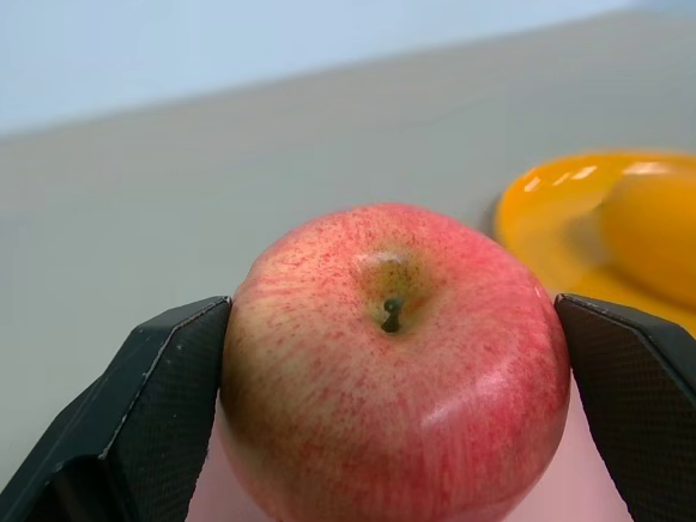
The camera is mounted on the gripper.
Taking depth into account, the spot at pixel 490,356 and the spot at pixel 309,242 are 4 centimetres apart.
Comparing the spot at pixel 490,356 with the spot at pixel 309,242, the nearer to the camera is the spot at pixel 490,356.
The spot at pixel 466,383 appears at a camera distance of 8 centimetres.
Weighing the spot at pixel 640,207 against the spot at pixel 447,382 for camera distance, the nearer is the spot at pixel 447,382.
